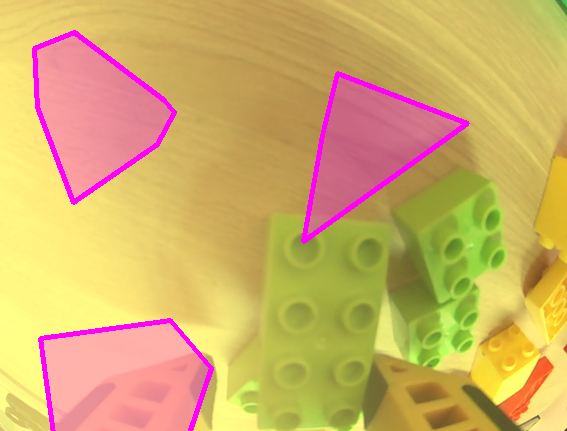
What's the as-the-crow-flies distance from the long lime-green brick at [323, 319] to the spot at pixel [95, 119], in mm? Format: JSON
{"result_mm": 88}
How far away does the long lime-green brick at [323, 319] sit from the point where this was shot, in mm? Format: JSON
{"result_mm": 71}
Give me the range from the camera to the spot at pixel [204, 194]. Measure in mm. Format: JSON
{"result_mm": 86}
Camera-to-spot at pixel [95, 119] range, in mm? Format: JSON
{"result_mm": 73}
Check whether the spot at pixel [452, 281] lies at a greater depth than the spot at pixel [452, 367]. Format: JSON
{"result": false}
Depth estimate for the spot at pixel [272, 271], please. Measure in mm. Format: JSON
{"result_mm": 69}
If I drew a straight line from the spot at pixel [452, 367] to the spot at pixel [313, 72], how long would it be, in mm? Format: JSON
{"result_mm": 167}
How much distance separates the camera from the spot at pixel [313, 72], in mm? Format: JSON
{"result_mm": 75}
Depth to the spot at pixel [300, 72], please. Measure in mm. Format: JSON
{"result_mm": 74}
